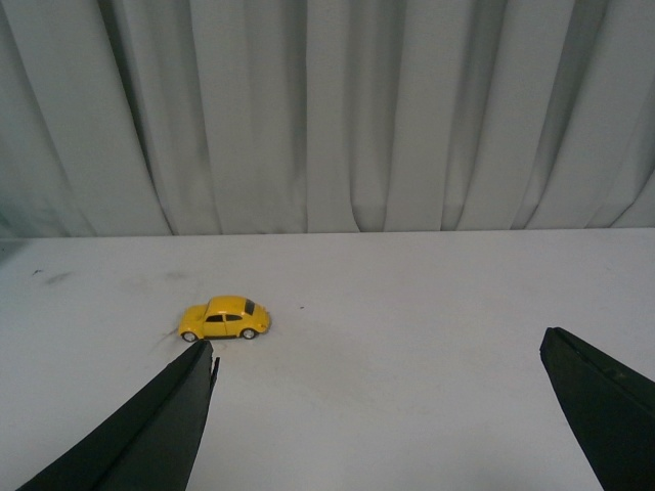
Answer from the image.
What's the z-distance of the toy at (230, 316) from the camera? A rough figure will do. Approximately 46 centimetres
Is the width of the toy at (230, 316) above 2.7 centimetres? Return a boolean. True
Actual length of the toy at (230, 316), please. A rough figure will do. Approximately 10 centimetres
